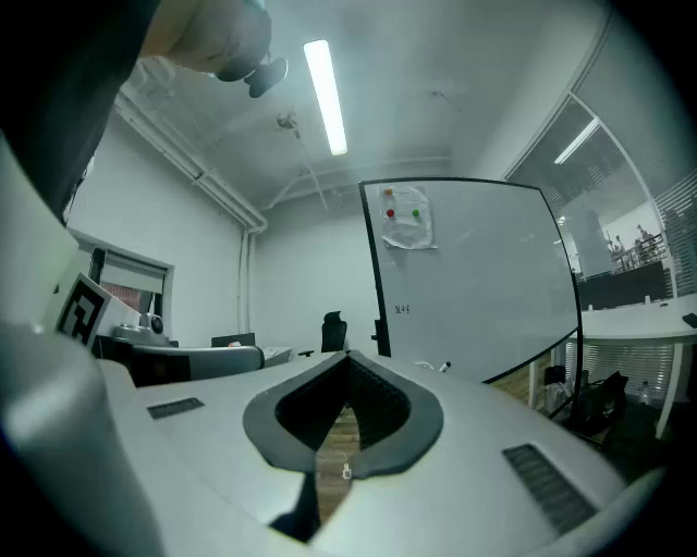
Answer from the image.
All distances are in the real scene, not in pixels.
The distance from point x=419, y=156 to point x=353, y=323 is 9.7 feet.
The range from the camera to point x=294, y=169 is 7.6 feet.
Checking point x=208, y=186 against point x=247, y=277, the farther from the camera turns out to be point x=247, y=277.
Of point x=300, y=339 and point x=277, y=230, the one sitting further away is point x=277, y=230.
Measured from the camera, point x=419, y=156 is 7.6 feet away.
